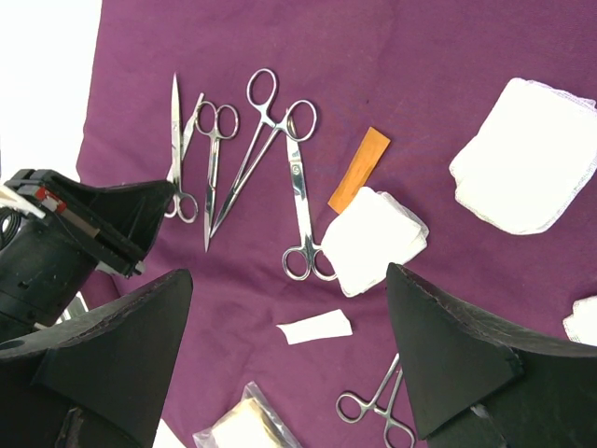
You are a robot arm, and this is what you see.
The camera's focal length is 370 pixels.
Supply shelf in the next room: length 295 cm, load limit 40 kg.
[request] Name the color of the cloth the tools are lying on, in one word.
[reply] Purple
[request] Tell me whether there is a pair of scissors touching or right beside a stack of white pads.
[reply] Yes, a pair of scissors lies right against a stack of white pads.
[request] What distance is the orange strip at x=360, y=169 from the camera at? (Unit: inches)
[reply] Roughly 10.0 inches from the viewpoint.
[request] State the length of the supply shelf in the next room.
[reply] 295 cm
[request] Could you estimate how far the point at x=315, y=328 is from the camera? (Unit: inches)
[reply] The camera is 11.9 inches from the point at x=315, y=328.
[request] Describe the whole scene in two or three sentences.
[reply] Several metal scissors and clamp-like instruments are laid out on a purple cloth, along with stacks of white pads, an orange strip and a small white piece. A clear packet with something pale inside lies near the bottom edge. Black gripper parts show at the left and along the bottom of the view.
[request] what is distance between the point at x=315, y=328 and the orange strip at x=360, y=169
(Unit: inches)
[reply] I get 5.3 inches.
